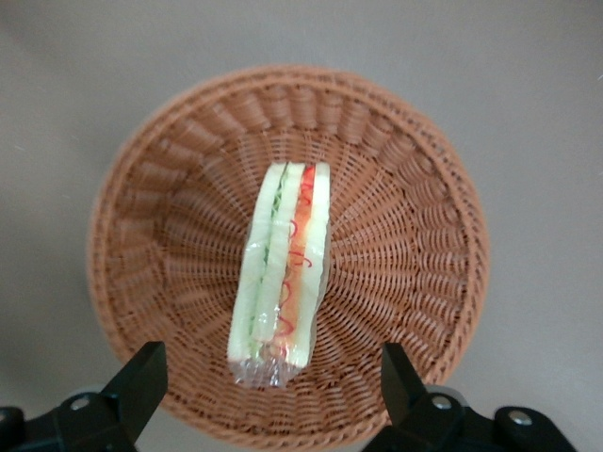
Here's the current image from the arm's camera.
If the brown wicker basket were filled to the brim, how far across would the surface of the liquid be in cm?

about 27.3cm

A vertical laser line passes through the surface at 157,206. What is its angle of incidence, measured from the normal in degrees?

about 49 deg

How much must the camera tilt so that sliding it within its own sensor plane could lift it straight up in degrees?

about 81 deg

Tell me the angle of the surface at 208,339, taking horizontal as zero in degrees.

about 4 deg

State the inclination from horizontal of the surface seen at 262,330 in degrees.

about 29 deg

